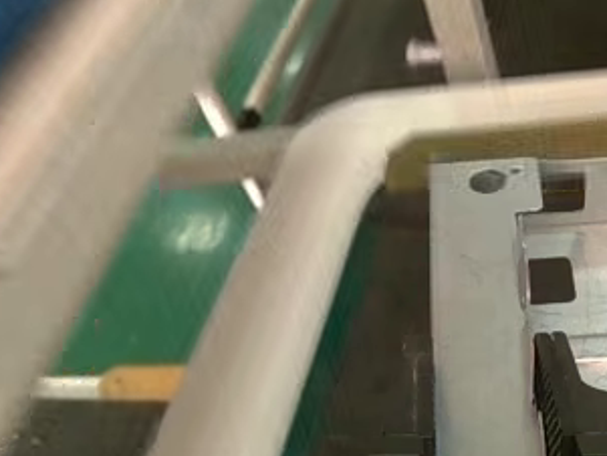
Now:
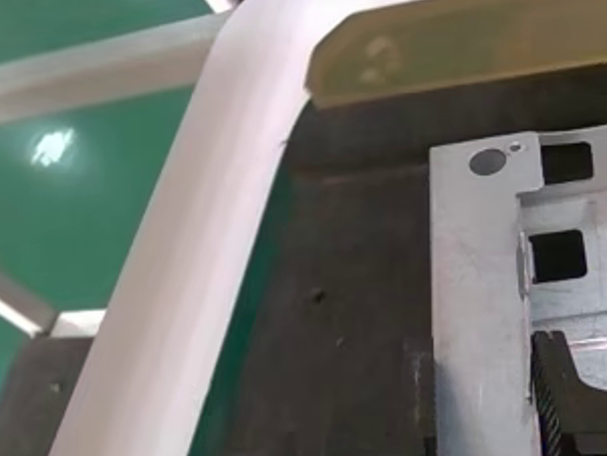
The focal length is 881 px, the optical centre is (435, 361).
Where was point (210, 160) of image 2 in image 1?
[290, 224]
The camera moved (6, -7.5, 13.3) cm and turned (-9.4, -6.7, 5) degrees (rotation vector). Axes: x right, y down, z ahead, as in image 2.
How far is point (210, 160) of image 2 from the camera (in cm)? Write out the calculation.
In image 1: (290, 224)
Lens distortion: small
Corrected for the turn = (290, 224) rotated by (9.4, 6.7, -5) degrees = (373, 83)
Shift in x = 373 - 210 = 163 px
Pixels from centre = 373 - 435 = -62 px
Depth = (focal length * move right - pixels from centre * move ahead) / shift = (881 * 6 - (-62) * 13.3) / 163 = (5286 - (-824.6)) / 163 = 6110.6 / 163 = 37.5 cm
